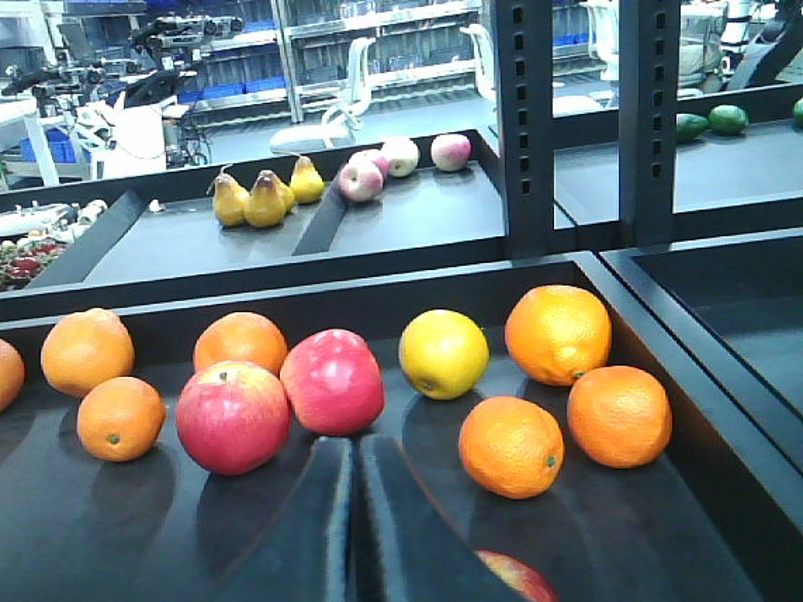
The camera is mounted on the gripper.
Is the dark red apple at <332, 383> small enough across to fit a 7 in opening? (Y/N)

Y

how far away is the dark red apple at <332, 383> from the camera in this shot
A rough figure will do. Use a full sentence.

The dark red apple at <332, 383> is at a depth of 23 in.

